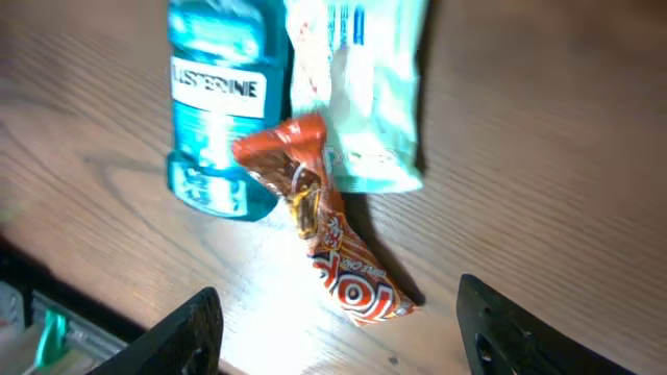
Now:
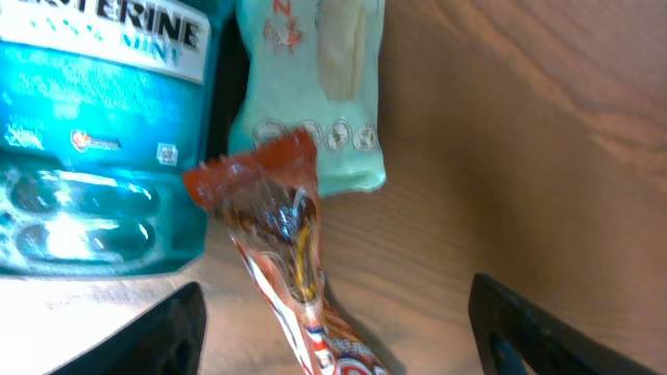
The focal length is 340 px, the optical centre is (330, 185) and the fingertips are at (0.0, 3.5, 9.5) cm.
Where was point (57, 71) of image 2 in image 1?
[195, 117]
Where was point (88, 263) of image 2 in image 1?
[214, 211]
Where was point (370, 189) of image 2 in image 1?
[401, 191]
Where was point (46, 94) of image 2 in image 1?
[192, 129]
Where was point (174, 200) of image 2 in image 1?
[246, 186]
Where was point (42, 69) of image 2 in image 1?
[190, 116]
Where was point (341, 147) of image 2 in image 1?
[362, 162]
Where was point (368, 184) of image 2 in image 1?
[400, 190]
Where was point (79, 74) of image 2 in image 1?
[202, 119]
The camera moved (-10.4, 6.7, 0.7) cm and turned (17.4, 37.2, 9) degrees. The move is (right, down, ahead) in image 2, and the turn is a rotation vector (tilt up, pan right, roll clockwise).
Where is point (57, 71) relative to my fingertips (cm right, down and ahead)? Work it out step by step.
Same point in image 1: (195, 117)
Lens distortion: small
Without the rotation = (195, 117) rotated by (-17.4, -37.2, -9) degrees = (-239, 281)
Disparity in x = -239 - 57 = -296 px
Pixels from centre = -239 - 330 = -569 px
Depth = (focal length * move right - pixels from centre * move ahead) / disparity = (340 * (-10.4) - (-569) * 0.7) / (-296) = (-3536 - (-398.3)) / (-296) = -3137.7 / (-296) = 10.6 cm
Right of the camera = (x - centre x) * depth / focal length = (57 - 330) * 10.6 / 340 = -8.5 cm
Down from the camera = (y - centre y) * depth / focal length = (71 - 185) * 10.6 / 340 = -3.6 cm
From the fingertips = (right, down, depth) - fingertips = (-8.5, -3.6, 10.6) - (0.0, 3.5, 9.5) = (-8.5, -7.1, 1.1) cm
If I closed now, would that point be between the fingertips? no
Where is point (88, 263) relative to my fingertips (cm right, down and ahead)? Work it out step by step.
Same point in image 1: (214, 211)
Lens distortion: small
Without the rotation = (214, 211) rotated by (-17.4, -37.2, -9) degrees = (-199, 453)
Disparity in x = -199 - 88 = -287 px
Pixels from centre = -199 - 330 = -529 px
Depth = (focal length * move right - pixels from centre * move ahead) / disparity = (340 * (-10.4) - (-529) * 0.7) / (-287) = (-3536 - (-370.3)) / (-287) = -3165.7 / (-287) = 11.0 cm
Right of the camera: about -8.0 cm
Down from the camera: about 2.5 cm
From the fingertips = (right, down, depth) - fingertips = (-8.0, 2.5, 11.0) - (0.0, 3.5, 9.5) = (-8.0, -1.0, 1.5) cm
If I closed now, would that point be between the fingertips? no
